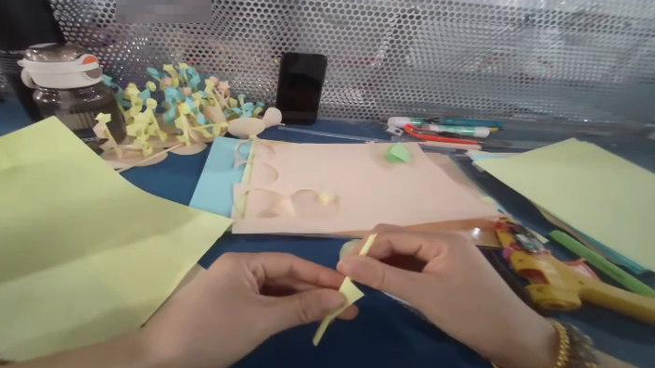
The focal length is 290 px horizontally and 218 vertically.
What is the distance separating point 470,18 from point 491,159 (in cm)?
29.1

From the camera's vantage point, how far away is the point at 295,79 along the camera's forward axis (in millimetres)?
1072

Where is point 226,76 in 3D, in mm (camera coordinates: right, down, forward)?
(-174, -247, 450)

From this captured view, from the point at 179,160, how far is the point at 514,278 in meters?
0.409

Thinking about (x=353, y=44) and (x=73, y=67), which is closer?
(x=73, y=67)

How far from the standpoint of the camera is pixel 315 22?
15.86 inches

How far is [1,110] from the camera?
0.389 metres

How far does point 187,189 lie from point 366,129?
35.1 centimetres

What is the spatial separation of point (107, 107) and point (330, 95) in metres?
0.356

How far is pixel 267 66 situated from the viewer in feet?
1.456

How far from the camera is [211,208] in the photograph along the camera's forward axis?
1.023ft

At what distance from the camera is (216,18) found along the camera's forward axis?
1.214ft

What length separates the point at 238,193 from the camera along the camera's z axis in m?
0.337

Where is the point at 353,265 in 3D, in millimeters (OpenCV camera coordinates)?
(13, 65, 203)

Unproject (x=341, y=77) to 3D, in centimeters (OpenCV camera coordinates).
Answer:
(2.4, -24.6, 48.6)

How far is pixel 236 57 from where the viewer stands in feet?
1.394

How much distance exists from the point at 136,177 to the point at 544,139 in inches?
28.12

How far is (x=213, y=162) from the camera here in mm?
375

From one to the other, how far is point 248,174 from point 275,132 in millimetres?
155
